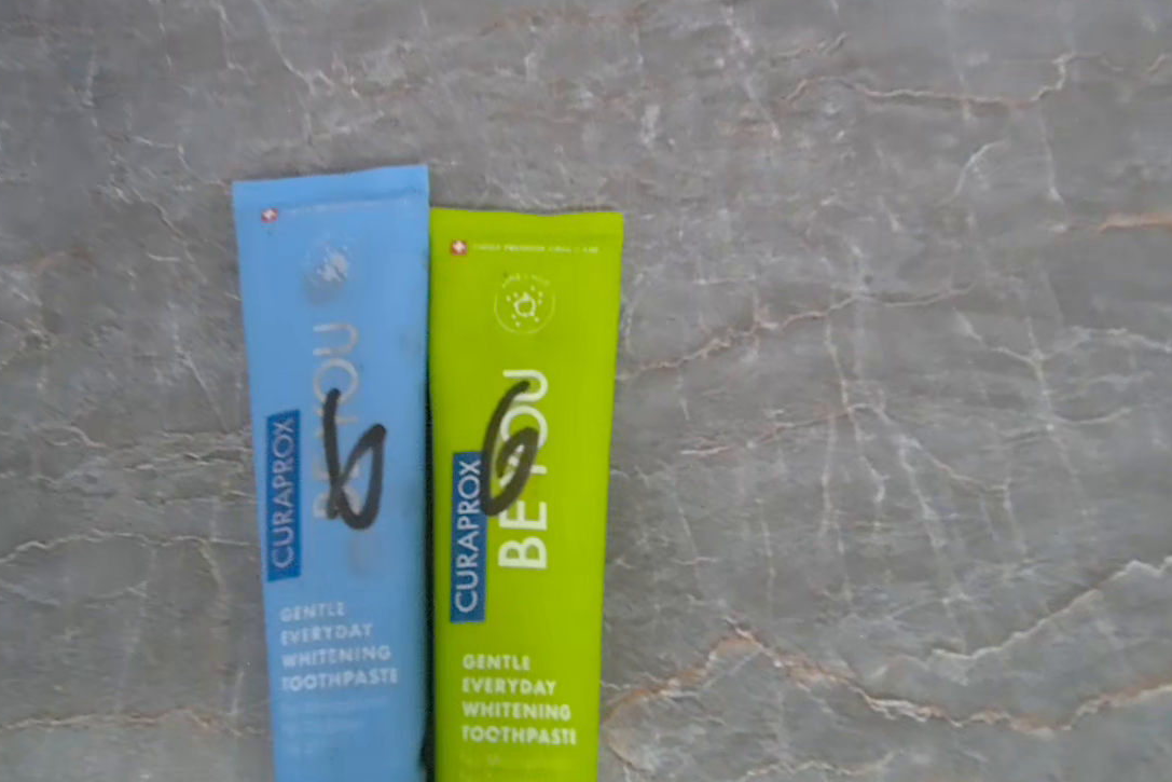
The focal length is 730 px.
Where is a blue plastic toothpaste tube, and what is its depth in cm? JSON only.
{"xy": [334, 534], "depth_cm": 14.2}
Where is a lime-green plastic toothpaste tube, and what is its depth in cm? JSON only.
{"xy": [522, 544], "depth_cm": 14.4}
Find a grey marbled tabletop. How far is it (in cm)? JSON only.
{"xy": [1018, 378], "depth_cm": 16.9}
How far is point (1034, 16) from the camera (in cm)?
18.5
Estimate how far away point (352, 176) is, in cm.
17.2
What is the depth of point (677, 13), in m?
0.186
